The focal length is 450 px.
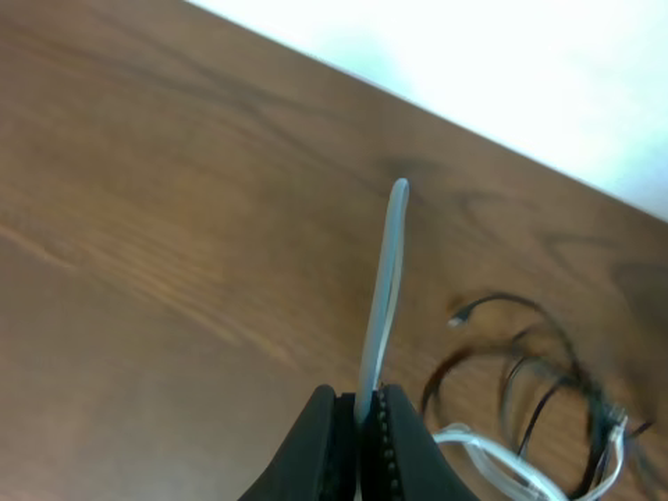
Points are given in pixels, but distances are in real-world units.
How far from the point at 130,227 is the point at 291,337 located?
193mm

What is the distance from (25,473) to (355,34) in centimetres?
52.1

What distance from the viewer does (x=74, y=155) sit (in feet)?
1.564

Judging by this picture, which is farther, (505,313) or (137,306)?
(505,313)

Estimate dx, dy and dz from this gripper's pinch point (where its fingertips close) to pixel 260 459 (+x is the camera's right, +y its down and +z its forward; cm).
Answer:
(-6.8, 14.8, 30.0)

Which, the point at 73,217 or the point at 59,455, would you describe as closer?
the point at 59,455

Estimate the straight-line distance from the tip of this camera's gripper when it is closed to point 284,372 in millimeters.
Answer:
343

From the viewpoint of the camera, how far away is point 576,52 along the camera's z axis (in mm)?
418

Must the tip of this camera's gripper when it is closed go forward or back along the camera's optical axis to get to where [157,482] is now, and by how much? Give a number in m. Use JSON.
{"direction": "forward", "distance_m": 0.285}

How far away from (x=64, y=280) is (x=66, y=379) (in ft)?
0.296

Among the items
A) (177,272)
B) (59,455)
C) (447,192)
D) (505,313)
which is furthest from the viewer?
(447,192)

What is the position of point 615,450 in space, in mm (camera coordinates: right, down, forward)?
(286, 203, 439)

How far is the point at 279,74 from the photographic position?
551 mm

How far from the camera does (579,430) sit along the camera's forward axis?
441 millimetres

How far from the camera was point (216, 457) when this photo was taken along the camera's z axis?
392 millimetres

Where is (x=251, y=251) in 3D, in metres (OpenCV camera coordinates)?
(-0.083, 0.001, 0.464)

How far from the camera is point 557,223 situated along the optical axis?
52.9 cm

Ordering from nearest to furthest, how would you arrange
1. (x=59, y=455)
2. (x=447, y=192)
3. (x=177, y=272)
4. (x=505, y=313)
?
1. (x=59, y=455)
2. (x=177, y=272)
3. (x=505, y=313)
4. (x=447, y=192)

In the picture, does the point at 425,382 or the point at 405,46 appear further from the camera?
the point at 405,46

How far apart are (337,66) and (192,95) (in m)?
0.177

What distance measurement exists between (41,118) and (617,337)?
2.181 ft

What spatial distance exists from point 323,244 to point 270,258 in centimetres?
5.7

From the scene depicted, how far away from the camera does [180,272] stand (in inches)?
17.58

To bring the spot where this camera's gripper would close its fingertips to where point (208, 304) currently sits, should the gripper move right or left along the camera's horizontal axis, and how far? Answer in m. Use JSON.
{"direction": "left", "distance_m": 0.124}

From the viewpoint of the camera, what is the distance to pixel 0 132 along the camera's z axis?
0.475 metres

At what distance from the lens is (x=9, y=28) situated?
52.3 cm

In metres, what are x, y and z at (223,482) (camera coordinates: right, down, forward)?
(-0.093, 0.196, 0.386)
